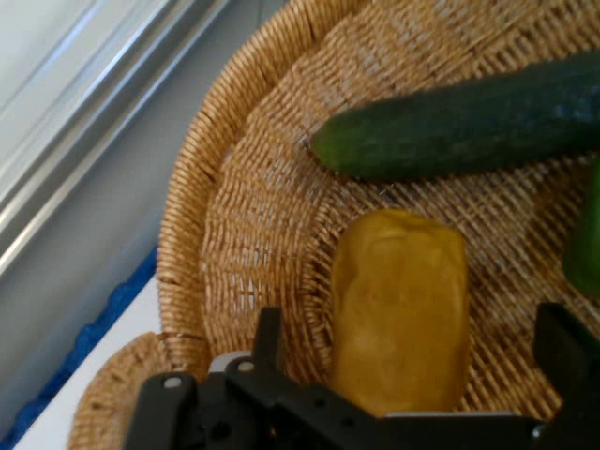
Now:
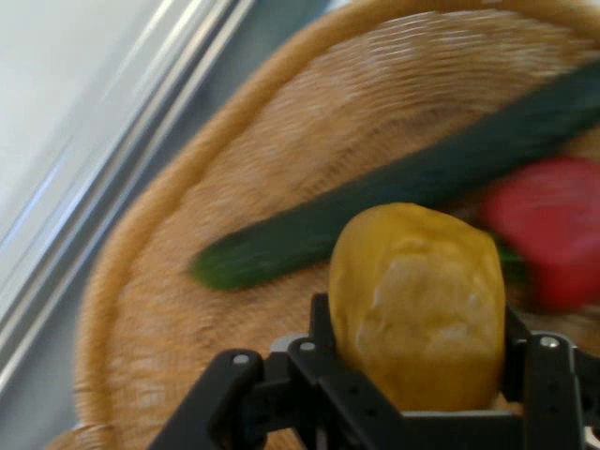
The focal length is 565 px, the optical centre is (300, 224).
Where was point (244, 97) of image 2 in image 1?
out of view
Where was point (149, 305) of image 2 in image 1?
[253, 179]
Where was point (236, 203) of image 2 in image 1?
[383, 56]
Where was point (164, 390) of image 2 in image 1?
[264, 293]
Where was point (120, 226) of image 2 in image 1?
[233, 60]
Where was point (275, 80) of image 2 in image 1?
out of view
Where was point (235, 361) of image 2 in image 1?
on the gripper
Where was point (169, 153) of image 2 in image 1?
out of view
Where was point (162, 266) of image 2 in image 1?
[276, 129]
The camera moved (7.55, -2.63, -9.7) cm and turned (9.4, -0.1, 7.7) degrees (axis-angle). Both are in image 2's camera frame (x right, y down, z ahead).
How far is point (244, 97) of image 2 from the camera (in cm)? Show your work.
Same point in image 1: out of view, so can't triangulate
Depth ≈ 34.9 cm
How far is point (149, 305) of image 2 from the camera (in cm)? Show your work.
Same point in image 1: (253, 179)
Lens distortion: small
With the camera's turn undone = (253, 179) rotated by (-9.4, 0.1, -7.7) degrees = (255, 278)
Parallax in x = 255 − 149 = 106 px
Pixels from centre = 255 − 300 = -45 px
Depth = (focal length × move right − pixels from centre × move ahead) / parallax = (565 × 7.55 − (-45) × (-9.7)) / 106 = (4265.75 − 436.5) / 106 = 3829.25 / 106 = 36.1 cm
